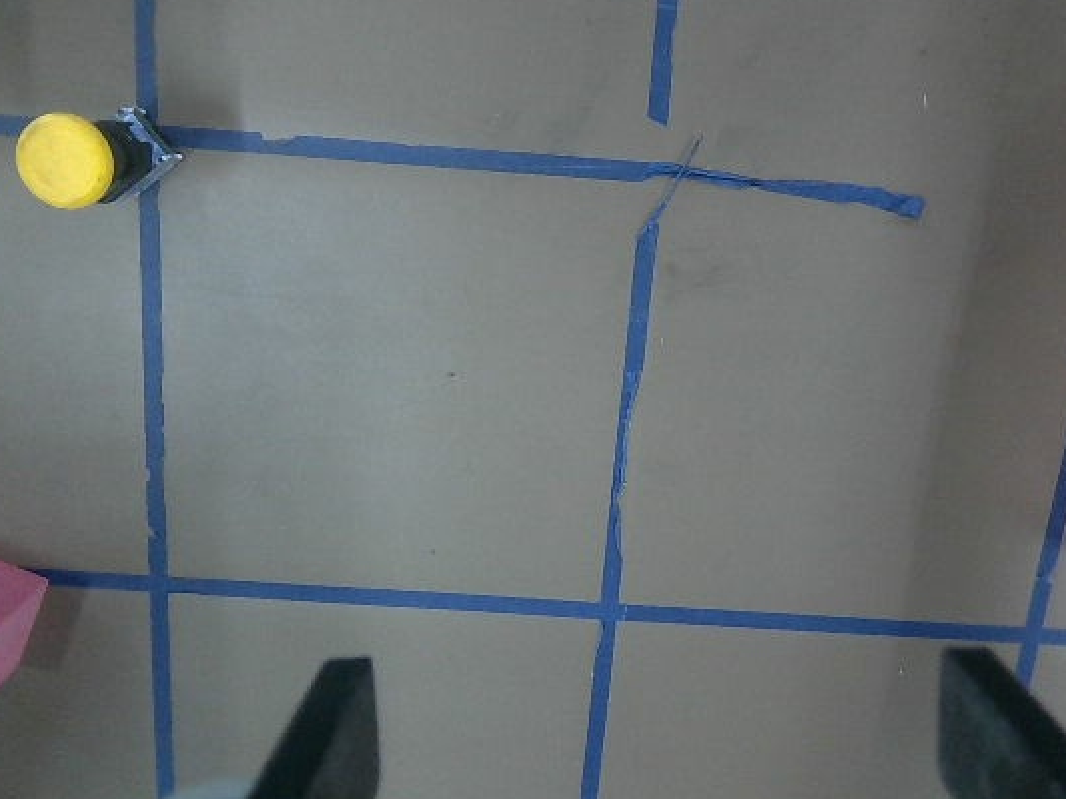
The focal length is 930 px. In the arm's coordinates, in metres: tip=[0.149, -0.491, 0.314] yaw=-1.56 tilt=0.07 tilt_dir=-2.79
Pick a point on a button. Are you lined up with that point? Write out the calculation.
Button: at (74, 158)
Spot straight below the gripper: (596, 348)
Gap right in the picture ~ -0.210 m
Gap up in the picture ~ 0.097 m
Picture right, in the arm's axes = (cos(yaw), sin(yaw)) = (cos(-1.56), sin(-1.56)) = (0.011, -1.000)
Picture up, in the arm's axes = (-sin(yaw), cos(yaw)) = (1.000, 0.011)
Move = gap right * picture right + gap up * picture up = -0.210 * (0.011, -1.000) + 0.097 * (1.000, 0.011) = (0.095, 0.211) m
Target = tip + move = (0.149, -0.491) + (0.095, 0.211) = (0.244, -0.280) m
Distance to move = sqrt(0.095**2 + 0.211**2) = 0.231 m
Lined up (within 0.02 m)? 0.231 >= 0.02, so no
